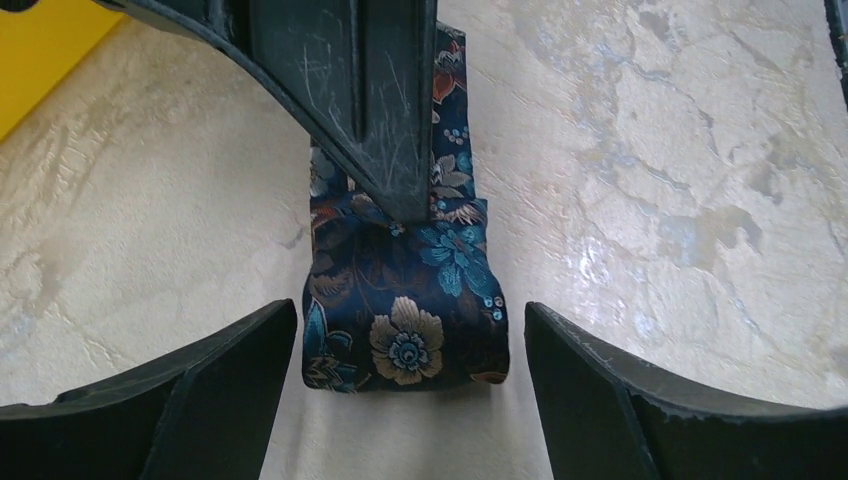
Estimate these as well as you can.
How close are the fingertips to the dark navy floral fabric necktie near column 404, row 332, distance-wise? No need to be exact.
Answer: 2 cm
